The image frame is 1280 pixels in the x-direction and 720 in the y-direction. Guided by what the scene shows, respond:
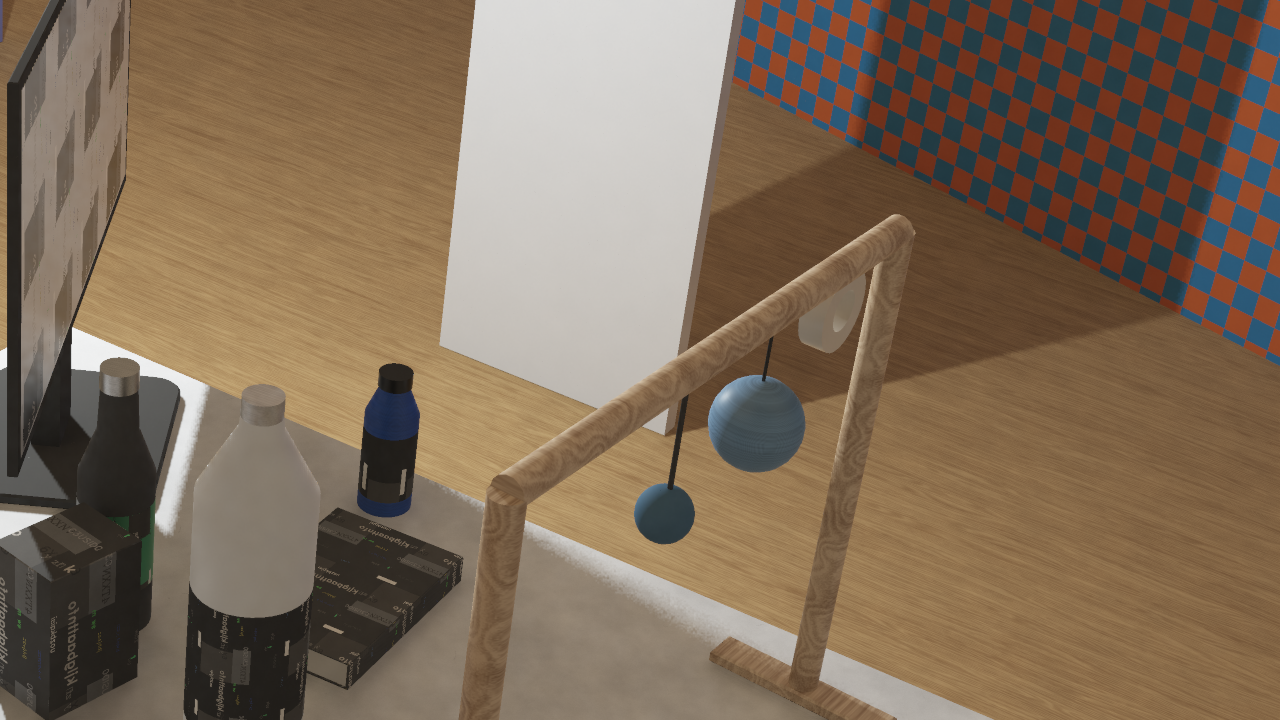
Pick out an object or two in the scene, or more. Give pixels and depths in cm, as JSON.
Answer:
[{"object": "ball", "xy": [756, 424], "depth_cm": 155.1}, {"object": "bottle", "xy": [389, 444], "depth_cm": 199.4}]

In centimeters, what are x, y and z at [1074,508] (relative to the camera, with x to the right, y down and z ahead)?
(66.9, 22.9, 356.3)

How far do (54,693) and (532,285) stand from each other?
6.303ft

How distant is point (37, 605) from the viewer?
1.692m

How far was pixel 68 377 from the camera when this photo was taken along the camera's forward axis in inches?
80.81

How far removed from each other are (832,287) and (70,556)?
1.954 ft

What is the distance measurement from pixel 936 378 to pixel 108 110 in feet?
6.755

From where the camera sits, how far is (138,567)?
5.712ft

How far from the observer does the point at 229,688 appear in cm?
165.5

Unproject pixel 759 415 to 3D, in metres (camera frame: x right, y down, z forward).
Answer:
(0.080, 0.037, 1.552)

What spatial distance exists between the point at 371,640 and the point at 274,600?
0.223 metres

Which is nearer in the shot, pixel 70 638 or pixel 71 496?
pixel 70 638

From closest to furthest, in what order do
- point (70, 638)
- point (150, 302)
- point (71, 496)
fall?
point (70, 638), point (71, 496), point (150, 302)

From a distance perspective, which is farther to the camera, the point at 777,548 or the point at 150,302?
the point at 150,302

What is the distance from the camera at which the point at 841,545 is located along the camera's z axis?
71.03 inches

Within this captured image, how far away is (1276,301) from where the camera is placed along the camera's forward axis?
13.268ft

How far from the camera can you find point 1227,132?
4028 mm

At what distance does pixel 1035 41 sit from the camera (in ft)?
14.025
